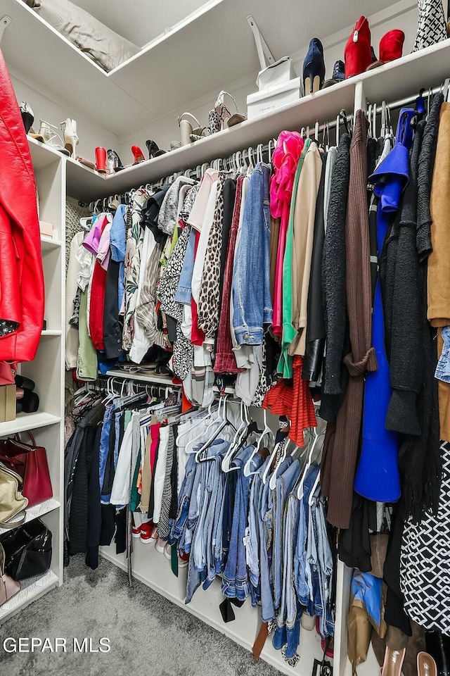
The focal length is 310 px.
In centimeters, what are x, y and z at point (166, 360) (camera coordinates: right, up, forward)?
(-30, -11, 159)

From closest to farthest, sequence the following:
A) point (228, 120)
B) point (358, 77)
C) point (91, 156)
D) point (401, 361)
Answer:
point (401, 361), point (358, 77), point (228, 120), point (91, 156)

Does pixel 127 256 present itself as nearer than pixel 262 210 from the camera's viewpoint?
No

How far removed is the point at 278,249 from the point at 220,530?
109 cm

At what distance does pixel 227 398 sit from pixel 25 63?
2073mm

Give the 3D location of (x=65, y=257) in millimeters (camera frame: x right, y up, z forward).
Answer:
(-837, 423, 1632)

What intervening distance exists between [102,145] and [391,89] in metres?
1.92

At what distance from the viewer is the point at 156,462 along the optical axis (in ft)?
4.60

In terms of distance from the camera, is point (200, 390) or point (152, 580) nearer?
point (200, 390)

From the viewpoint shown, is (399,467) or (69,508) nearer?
(399,467)

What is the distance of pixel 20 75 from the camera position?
174cm

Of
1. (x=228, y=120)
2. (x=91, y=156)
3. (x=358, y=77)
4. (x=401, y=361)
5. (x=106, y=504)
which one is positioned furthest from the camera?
(x=91, y=156)

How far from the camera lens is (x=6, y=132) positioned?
1.02 metres

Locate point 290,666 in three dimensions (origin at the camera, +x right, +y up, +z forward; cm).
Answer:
(27, -137, 129)

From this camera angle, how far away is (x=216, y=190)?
3.91 feet

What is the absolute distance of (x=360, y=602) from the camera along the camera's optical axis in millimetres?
1104

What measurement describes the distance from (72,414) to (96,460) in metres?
0.37

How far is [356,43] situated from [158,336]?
4.27ft

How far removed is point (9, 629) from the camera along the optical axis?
54.7 inches

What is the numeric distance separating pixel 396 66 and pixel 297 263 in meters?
0.66

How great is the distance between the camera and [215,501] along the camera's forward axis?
1.24 m

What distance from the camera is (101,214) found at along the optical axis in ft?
5.39

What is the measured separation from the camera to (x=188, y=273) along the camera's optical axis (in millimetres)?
1187
